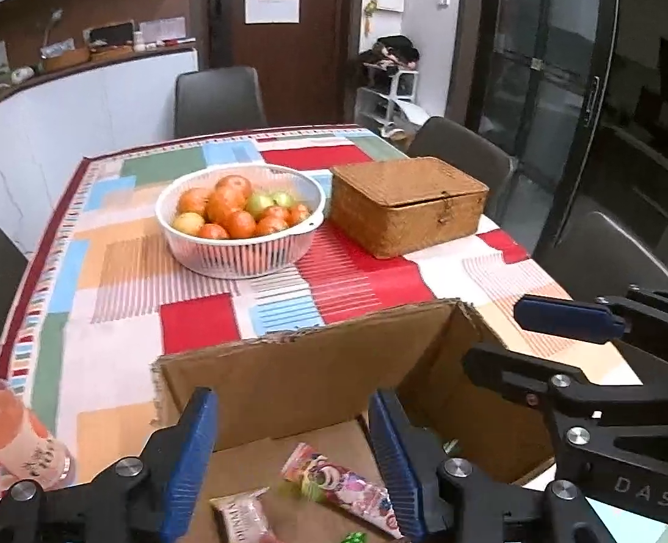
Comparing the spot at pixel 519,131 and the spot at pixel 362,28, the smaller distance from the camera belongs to the spot at pixel 519,131.
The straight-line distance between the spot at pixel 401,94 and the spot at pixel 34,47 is two hundred thirteen centimetres.
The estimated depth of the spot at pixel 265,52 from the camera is two hundred four centimetres.
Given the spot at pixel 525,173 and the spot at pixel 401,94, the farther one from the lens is the spot at pixel 401,94.
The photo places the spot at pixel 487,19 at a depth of one hundred forty-seven centimetres.
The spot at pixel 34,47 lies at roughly one hundred twenty-six centimetres from the camera.
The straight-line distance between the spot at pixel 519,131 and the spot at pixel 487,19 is sixty-one centimetres.
